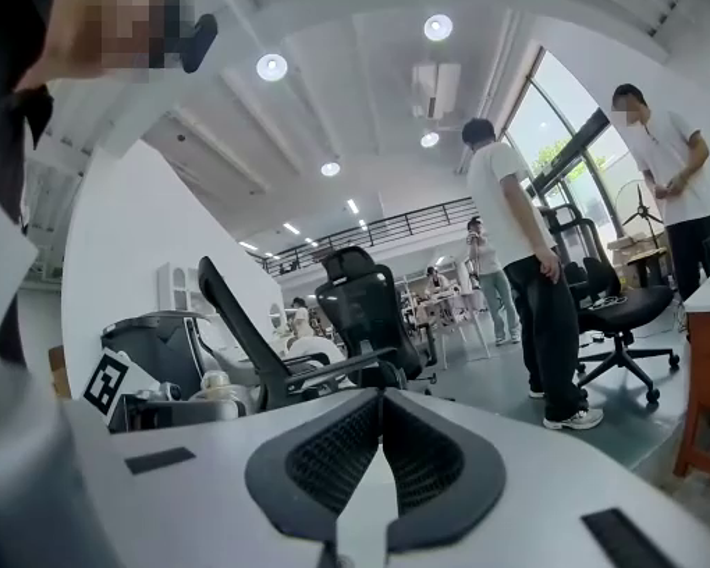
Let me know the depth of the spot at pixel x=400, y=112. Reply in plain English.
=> Depth: 4.35 metres.
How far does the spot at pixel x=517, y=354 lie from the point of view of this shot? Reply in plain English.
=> Looks like 1.62 metres.
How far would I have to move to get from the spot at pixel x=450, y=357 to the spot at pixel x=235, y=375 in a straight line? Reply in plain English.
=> roughly 2.17 metres
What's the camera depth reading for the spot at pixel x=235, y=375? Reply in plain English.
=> Looks like 1.15 metres.
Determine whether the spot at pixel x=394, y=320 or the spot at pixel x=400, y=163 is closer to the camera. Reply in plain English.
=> The spot at pixel x=394, y=320 is in front.
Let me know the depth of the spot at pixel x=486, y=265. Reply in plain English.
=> The camera is 2.12 metres from the spot at pixel x=486, y=265.
